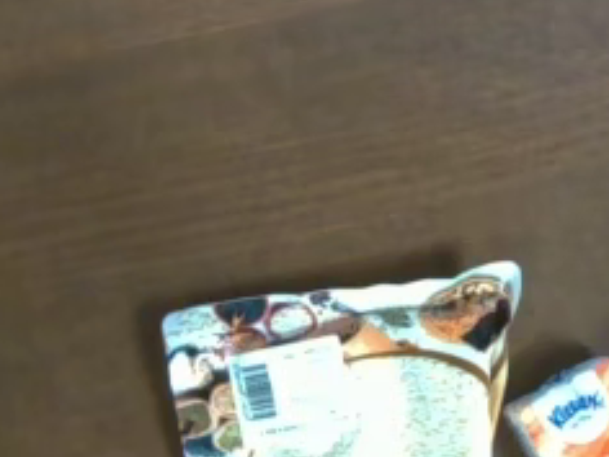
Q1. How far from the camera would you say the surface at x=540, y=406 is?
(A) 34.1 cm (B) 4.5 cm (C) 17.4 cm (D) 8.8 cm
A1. A

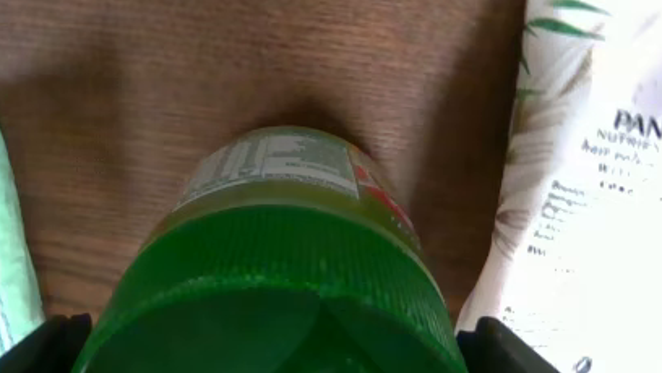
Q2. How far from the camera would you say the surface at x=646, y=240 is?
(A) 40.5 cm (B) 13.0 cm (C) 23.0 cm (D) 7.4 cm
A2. B

